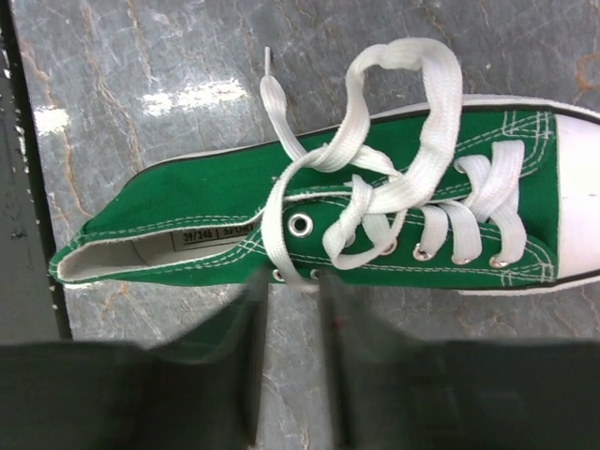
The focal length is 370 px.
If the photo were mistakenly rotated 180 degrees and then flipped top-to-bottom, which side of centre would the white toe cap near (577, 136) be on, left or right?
left
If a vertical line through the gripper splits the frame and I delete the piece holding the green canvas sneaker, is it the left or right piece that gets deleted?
right
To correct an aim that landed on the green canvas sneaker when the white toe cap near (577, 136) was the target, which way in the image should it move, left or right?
right
